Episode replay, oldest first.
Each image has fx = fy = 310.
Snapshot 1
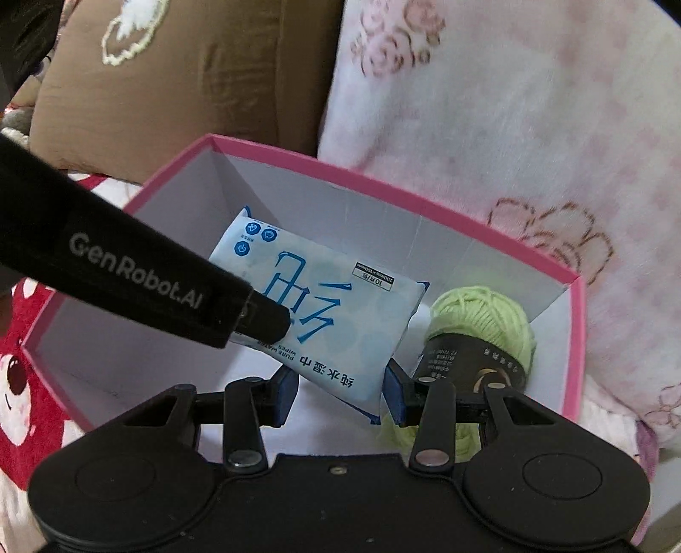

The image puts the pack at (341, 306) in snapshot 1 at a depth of 5.5 in.
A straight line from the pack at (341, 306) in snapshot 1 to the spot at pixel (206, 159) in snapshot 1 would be 6.7 in long.
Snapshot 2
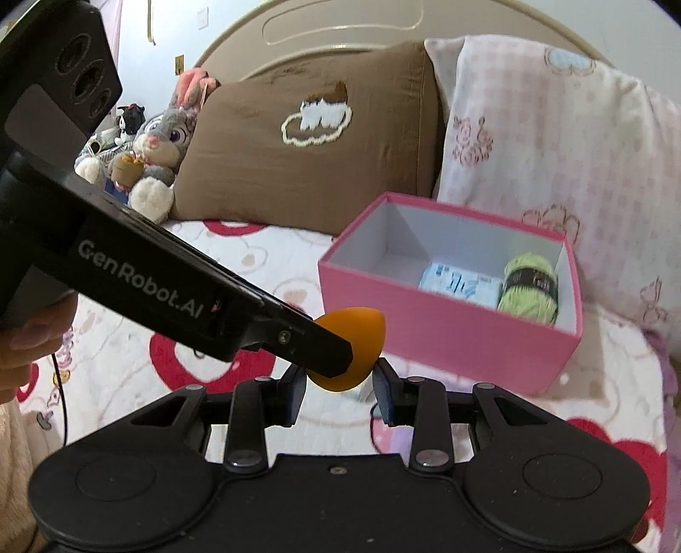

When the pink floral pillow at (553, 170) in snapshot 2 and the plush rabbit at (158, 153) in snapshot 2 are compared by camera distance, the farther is the plush rabbit.
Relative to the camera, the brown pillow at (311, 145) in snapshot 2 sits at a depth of 20.1 in.
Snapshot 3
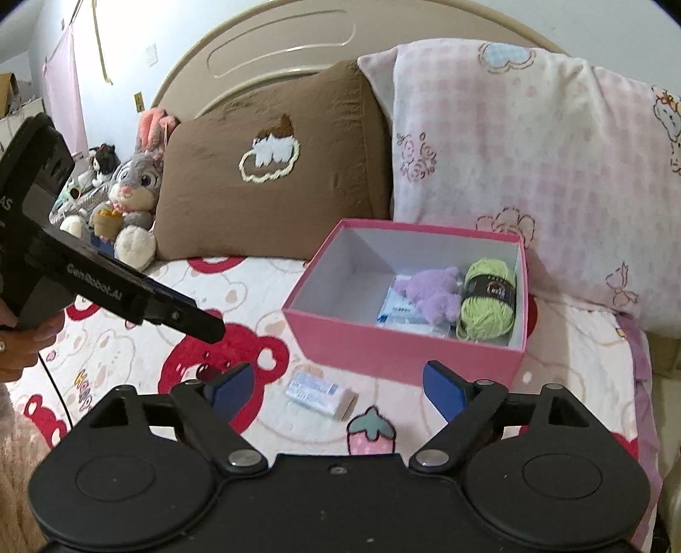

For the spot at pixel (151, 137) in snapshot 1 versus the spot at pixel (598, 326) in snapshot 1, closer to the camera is the spot at pixel (598, 326) in snapshot 1.
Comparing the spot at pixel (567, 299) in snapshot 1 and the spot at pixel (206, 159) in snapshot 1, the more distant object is the spot at pixel (206, 159) in snapshot 1.
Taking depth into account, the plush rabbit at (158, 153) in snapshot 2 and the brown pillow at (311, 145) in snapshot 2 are 18.5 in apart.
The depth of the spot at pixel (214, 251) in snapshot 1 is 5.5 in.
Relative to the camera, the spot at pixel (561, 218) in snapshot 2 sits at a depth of 14.4 in.
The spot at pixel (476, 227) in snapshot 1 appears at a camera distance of 6.9 in.
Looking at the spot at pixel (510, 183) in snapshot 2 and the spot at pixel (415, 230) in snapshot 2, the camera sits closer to the spot at pixel (510, 183) in snapshot 2.
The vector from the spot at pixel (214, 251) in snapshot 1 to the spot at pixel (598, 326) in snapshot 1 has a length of 10.5 in.
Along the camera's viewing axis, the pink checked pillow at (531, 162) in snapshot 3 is 13.6 in out.
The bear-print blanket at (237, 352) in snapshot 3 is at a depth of 19.3 in.
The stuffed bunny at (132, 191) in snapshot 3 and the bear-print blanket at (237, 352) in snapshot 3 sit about 23.3 in from each other.
